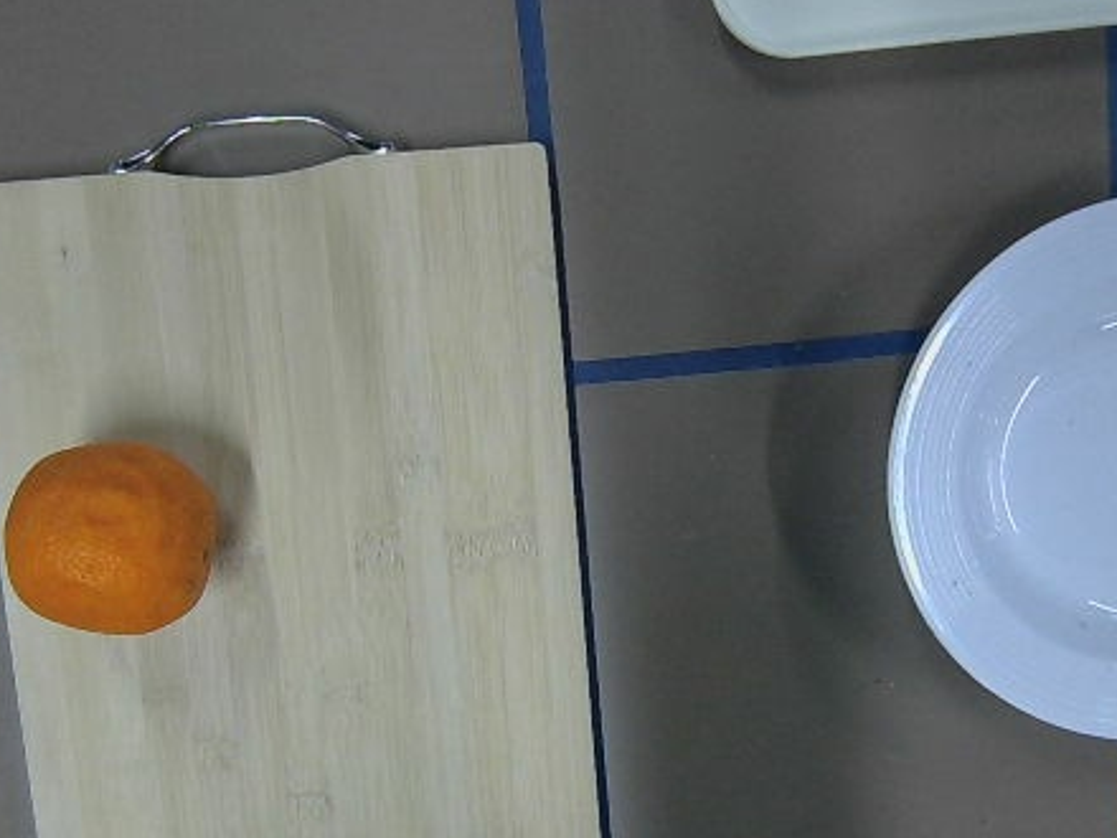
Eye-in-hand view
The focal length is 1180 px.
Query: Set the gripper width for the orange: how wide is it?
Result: 7.9 cm
